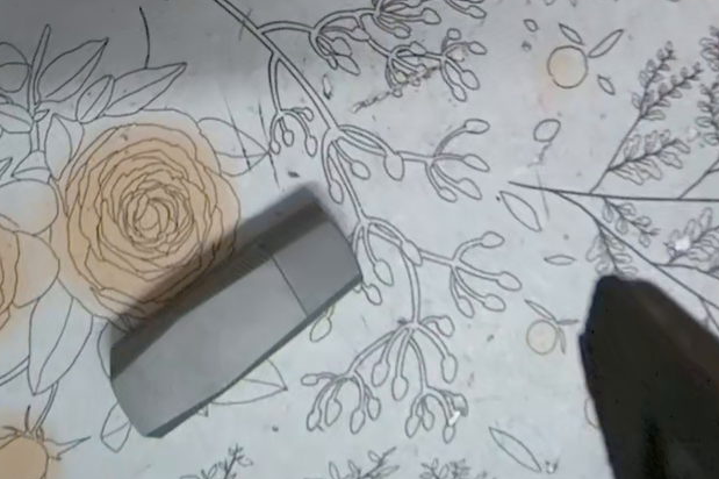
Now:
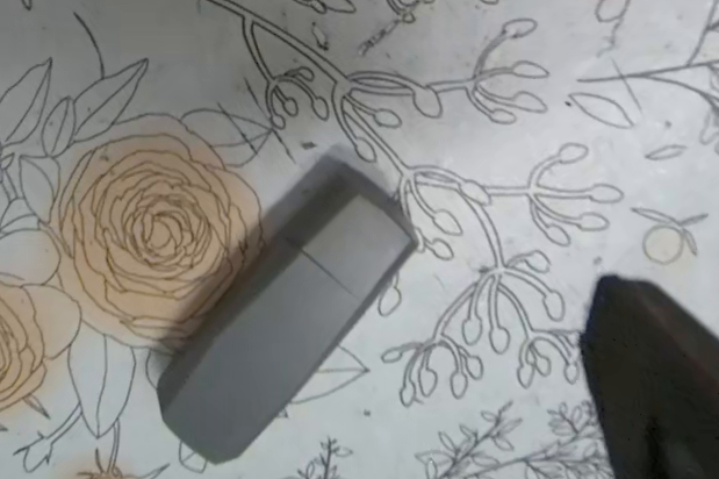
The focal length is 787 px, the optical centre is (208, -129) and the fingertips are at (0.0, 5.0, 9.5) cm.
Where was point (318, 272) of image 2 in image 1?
[279, 280]
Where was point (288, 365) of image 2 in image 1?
[225, 364]
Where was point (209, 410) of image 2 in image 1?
[149, 387]
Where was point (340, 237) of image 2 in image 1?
[304, 254]
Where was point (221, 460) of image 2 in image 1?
[141, 441]
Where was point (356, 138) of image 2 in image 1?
[331, 180]
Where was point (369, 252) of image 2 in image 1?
[320, 279]
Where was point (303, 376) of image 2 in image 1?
[232, 379]
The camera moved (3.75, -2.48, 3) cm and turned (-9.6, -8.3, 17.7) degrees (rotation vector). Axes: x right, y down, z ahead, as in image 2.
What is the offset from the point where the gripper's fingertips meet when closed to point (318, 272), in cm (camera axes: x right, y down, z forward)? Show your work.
Match in image 1: (279, 280)
Lens distortion: small
Corrected for the turn = (279, 280) rotated by (9.6, 8.3, -17.7) degrees = (485, 81)
Disparity in y = 81 − 272 = -191 px
Pixels from centre = 81 − (-129) = 210 px
Depth = (focal length × move down − pixels from centre × move ahead) ÷ disparity = (787 × (-2.48) − 210 × 3) ÷ (-191) = (-1951.76 − 630) ÷ (-191) = -2581.76 ÷ (-191) = 13.5 cm
Right of the camera ≈ 1.9 cm
Down from the camera ≈ 6.4 cm
From the fingertips = (right, down, depth) − fingertips = (1.9, 6.4, 13.5) − (0.0, 5.0, 9.5) = (1.9, 1.4, 4.0) cm
Between the fingers? no
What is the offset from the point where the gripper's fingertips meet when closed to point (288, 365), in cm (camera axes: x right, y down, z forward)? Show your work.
Match in image 1: (225, 364)
Lens distortion: small
Corrected for the turn = (225, 364) rotated by (9.6, 8.3, -17.7) degrees = (455, 165)
Disparity in y = 165 − 365 = -200 px
Pixels from centre = 165 − (-129) = 294 px
Depth = (focal length × move down − pixels from centre × move ahead) ÷ disparity = (787 × (-2.48) − 294 × 3) ÷ (-200) = (-1951.76 − 882) ÷ (-200) = -2833.76 ÷ (-200) = 14.2 cm
Right of the camera ≈ 1.4 cm
Down from the camera ≈ 8.3 cm
From the fingertips = (right, down, depth) − fingertips = (1.4, 8.3, 14.2) − (0.0, 5.0, 9.5) = (1.4, 3.3, 4.7) cm
Between the fingers? no
